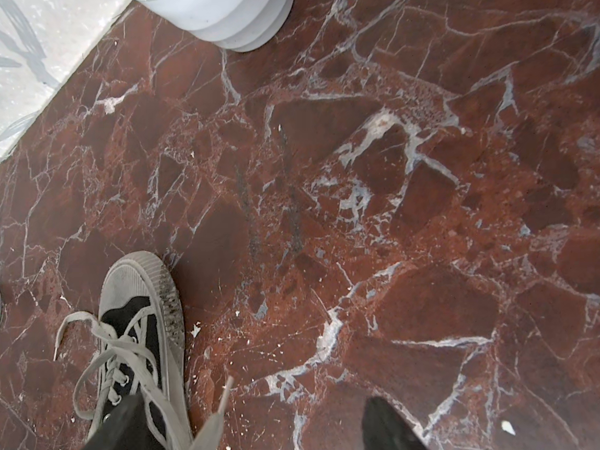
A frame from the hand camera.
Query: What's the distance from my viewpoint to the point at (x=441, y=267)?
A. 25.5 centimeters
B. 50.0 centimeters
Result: A
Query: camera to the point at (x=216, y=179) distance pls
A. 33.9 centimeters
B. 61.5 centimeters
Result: A
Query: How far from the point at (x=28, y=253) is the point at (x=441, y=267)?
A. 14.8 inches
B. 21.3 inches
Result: B
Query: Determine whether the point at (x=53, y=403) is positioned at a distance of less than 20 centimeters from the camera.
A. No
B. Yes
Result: A
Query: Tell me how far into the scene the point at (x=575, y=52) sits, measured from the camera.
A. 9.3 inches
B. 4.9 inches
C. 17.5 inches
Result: A
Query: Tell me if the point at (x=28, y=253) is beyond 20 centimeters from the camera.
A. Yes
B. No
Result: A
